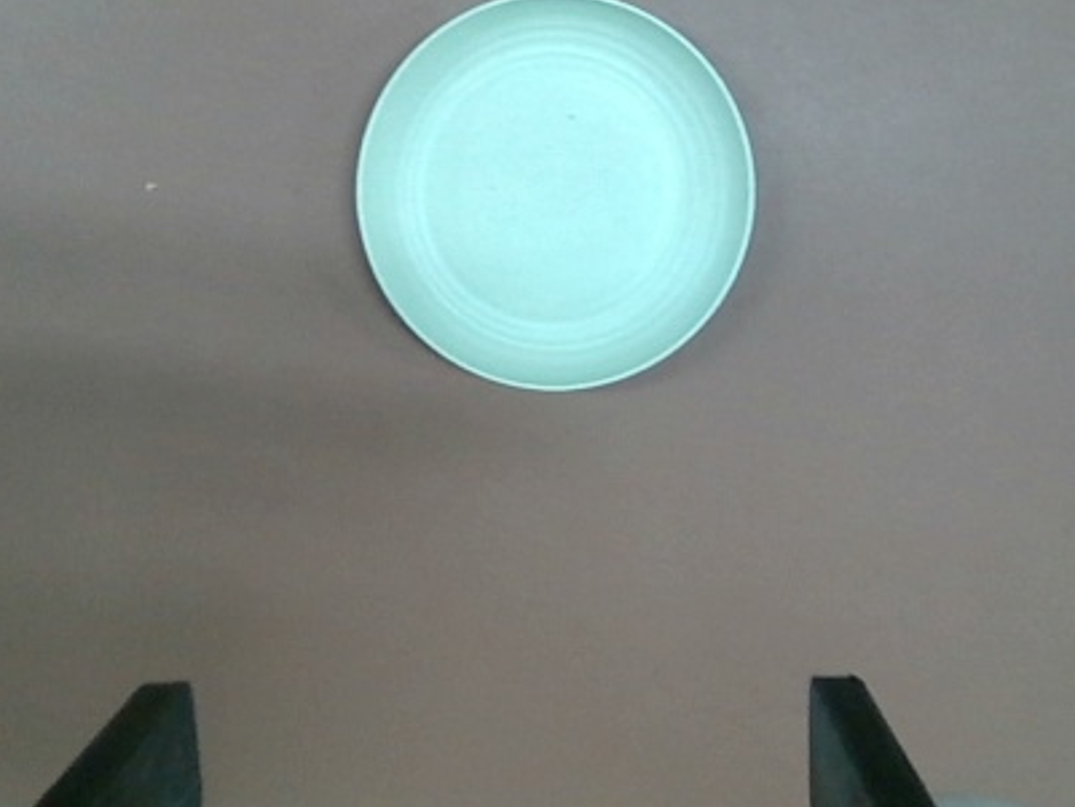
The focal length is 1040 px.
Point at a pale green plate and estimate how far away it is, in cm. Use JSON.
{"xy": [556, 180], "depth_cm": 60.6}
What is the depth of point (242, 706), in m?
0.656
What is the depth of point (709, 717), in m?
0.662
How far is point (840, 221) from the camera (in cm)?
61.6
